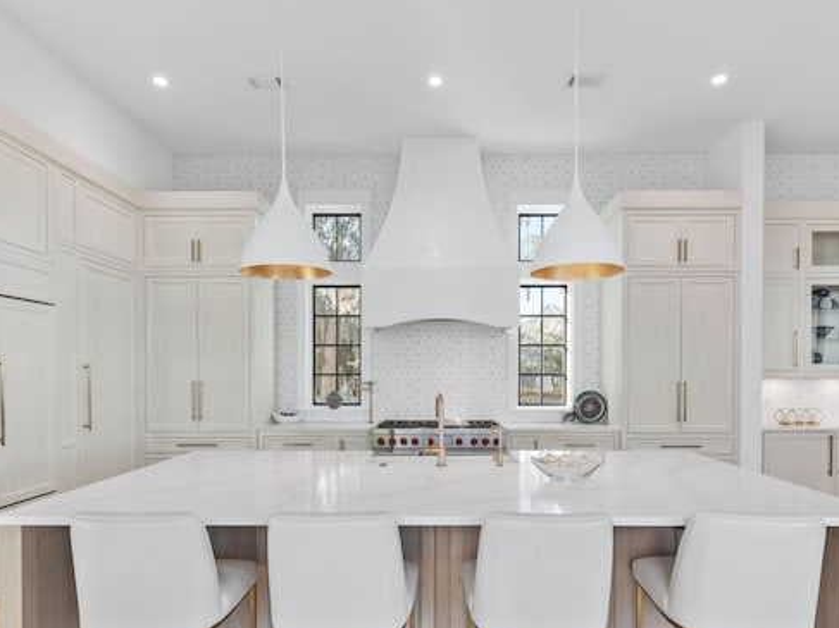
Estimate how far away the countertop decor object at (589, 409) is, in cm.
477.0
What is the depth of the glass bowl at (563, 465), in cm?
219.9
